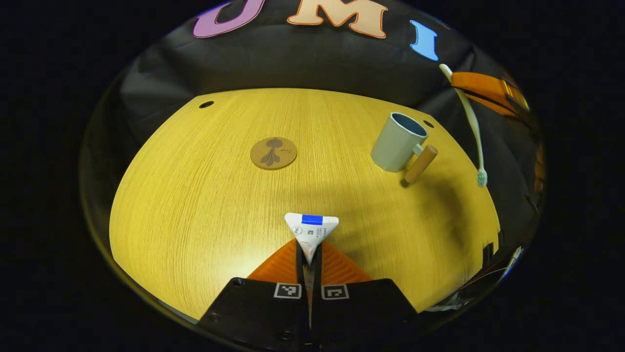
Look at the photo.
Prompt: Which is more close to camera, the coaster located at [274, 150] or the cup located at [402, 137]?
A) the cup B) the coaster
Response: A)

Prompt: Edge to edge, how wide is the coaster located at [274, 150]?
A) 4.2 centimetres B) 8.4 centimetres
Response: B)

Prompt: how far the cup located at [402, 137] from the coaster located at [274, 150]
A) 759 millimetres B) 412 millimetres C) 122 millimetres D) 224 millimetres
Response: D)

